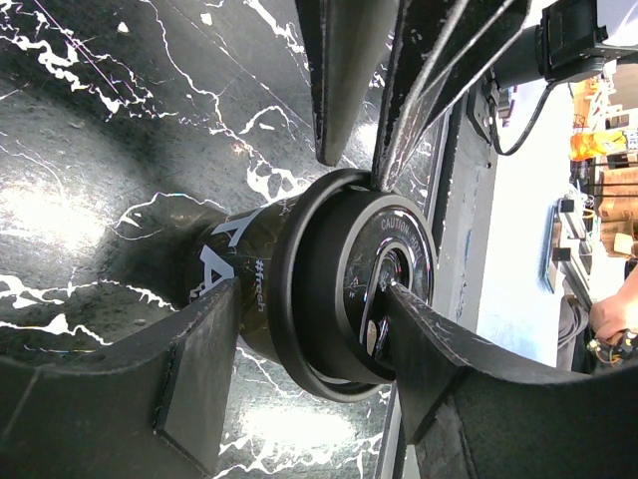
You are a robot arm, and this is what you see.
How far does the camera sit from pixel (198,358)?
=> Around 0.092 metres
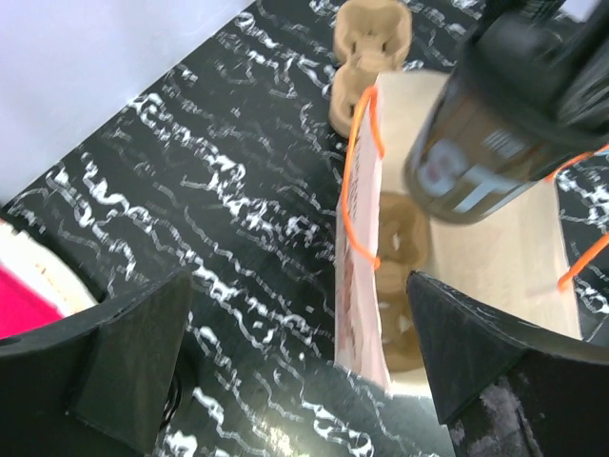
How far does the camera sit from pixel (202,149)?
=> Around 0.542 metres
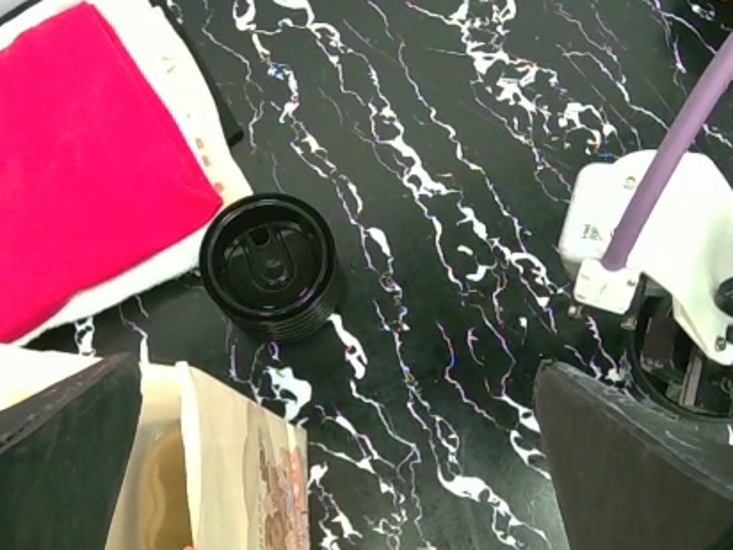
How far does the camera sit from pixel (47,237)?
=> Around 0.495 metres
